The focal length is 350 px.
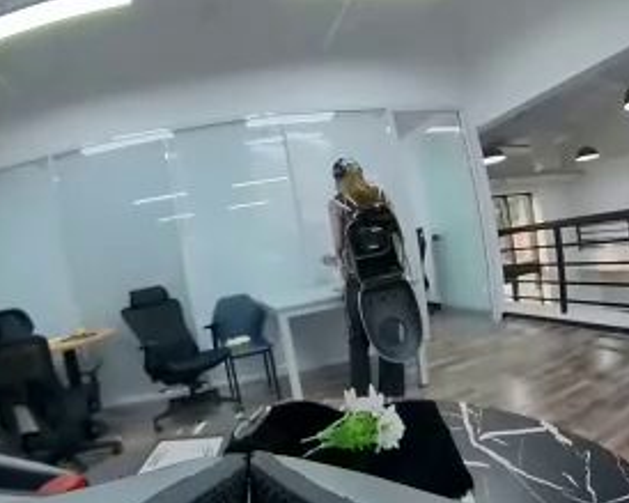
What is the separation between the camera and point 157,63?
2887 mm

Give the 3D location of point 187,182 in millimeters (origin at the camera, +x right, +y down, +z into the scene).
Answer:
(-1102, -627, 2897)

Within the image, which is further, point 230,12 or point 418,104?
point 418,104

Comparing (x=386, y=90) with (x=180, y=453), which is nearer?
(x=180, y=453)

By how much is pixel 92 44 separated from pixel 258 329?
3.17 m

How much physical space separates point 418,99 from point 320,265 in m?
2.08

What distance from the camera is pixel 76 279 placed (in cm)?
254.4

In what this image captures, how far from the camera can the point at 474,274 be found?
391.6cm

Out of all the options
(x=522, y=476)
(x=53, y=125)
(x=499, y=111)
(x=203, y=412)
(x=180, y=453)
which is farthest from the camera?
(x=499, y=111)

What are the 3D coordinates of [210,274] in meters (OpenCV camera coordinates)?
(-0.899, 0.192, 2.895)

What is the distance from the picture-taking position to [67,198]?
8.456ft

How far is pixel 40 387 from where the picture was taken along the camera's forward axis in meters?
1.23

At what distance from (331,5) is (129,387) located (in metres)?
4.20

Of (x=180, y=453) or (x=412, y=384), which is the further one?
(x=412, y=384)

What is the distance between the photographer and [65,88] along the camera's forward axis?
262.4cm

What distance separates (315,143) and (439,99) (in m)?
1.55

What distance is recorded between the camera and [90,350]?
250.9 centimetres

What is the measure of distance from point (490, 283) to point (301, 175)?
7.672 feet

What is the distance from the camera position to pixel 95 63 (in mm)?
2713

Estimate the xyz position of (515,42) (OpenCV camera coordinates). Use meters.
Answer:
(1.981, -2.018, 2.988)

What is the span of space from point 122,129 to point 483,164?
12.109 feet

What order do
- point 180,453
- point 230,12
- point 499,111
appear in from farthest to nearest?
point 499,111 > point 230,12 > point 180,453

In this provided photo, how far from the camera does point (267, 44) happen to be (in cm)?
319.0
